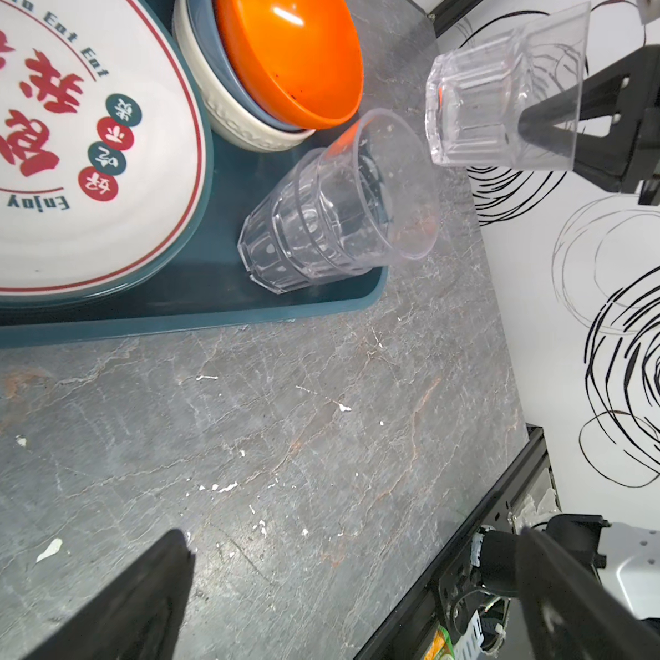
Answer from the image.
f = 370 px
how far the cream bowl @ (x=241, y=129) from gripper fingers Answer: I estimate 25.5 cm.
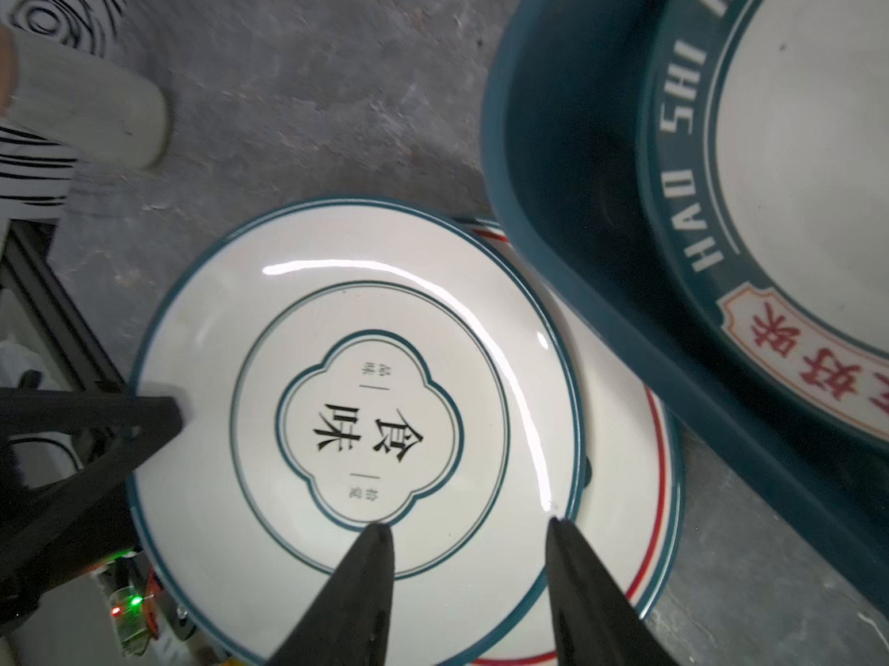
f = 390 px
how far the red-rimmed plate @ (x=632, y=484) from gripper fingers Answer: I estimate 8.3 cm.
